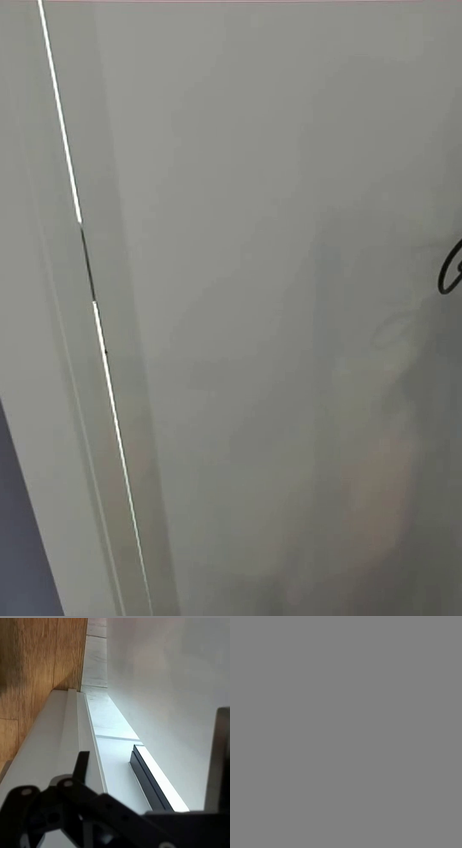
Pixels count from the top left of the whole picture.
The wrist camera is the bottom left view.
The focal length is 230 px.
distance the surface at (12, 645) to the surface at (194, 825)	111 centimetres.
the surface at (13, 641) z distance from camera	100 centimetres.
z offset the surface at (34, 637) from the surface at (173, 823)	92 centimetres.
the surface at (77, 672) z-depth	107 centimetres.
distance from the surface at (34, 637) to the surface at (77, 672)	23 centimetres.
